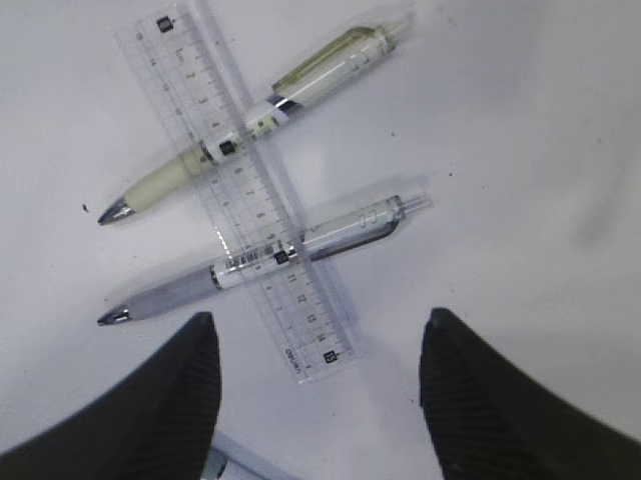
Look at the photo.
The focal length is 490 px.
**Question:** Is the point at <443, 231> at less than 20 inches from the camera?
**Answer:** Yep.

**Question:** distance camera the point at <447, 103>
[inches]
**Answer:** Somewhere near 8.0 inches.

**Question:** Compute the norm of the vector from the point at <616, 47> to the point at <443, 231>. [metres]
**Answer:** Best guess: 0.101 metres.

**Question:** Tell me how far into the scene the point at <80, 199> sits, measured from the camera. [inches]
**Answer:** The depth is 8.2 inches.

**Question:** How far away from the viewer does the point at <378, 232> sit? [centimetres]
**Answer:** Maybe 20.6 centimetres.

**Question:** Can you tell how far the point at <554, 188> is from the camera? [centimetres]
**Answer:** 21.1 centimetres or so.

